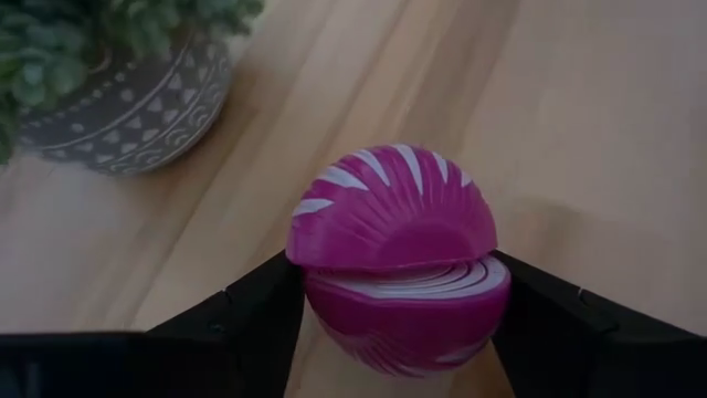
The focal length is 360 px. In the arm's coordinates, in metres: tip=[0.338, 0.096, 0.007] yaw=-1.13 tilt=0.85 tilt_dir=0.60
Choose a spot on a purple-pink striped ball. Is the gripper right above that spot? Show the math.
Purple-pink striped ball: pixel (392, 249)
Where the gripper would land: (388, 264)
Offset right in the image ≈ 0.004 m
Offset up in the image ≈ -0.006 m (measured parallel to the ground, though from here the point appears above the landing spot)
Image right, in the arm's axes = (cos(yaw), sin(yaw)) = (cos(-1.13), sin(-1.13)) = (0.427, -0.904)
Image up, in the arm's axes = (-sin(yaw), cos(yaw)) = (0.904, 0.427)
Move = offset right × image right + offset up × image up = 0.004 × (0.427, -0.904) + (-0.006) × (0.904, 0.427) = (-0.004, -0.006) m
Goal = tip + move = (0.338, 0.096) + (-0.004, -0.006) = (0.334, 0.090) m
Distance to move = √((-0.004)² + (-0.006)²) = 0.007 m
Lined up (within 0.02 m)? 0.007 < 0.02, so yes
